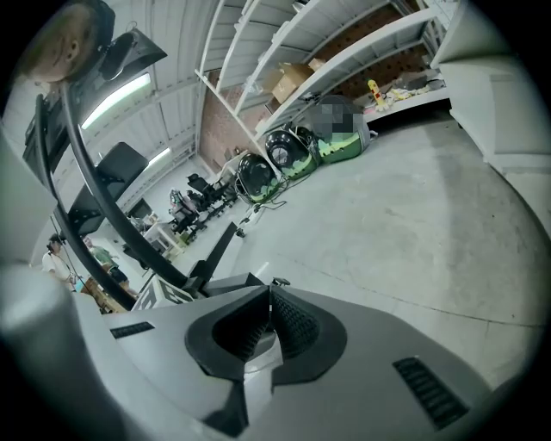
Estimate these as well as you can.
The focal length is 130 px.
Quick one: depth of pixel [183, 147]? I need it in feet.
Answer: 13.5
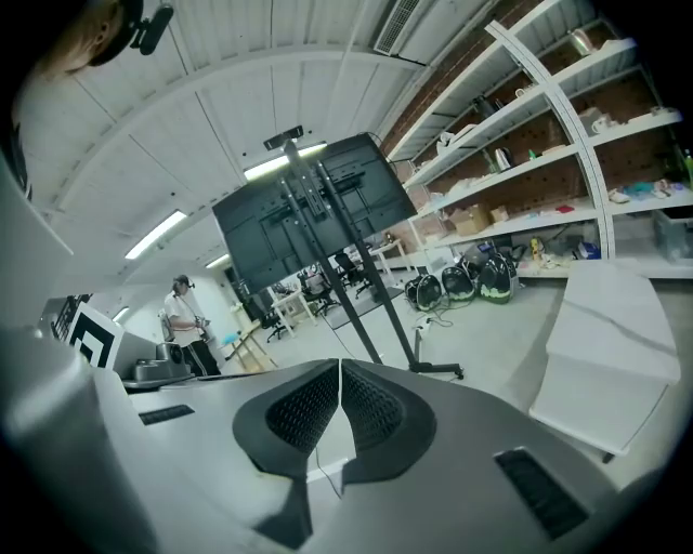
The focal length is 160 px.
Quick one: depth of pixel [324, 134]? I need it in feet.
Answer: 7.1
